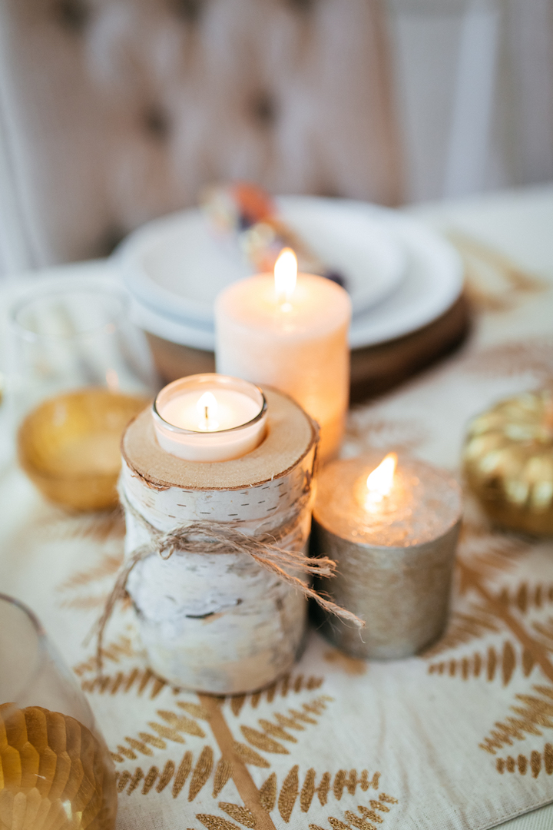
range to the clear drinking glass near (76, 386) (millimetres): 526
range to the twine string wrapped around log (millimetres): 373
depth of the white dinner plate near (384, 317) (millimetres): 641
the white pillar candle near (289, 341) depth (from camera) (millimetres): 426
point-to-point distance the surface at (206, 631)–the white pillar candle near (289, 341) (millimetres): 143
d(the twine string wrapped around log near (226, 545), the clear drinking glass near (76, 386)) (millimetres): 197
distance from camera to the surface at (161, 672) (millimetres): 426
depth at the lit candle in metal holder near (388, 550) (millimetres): 399
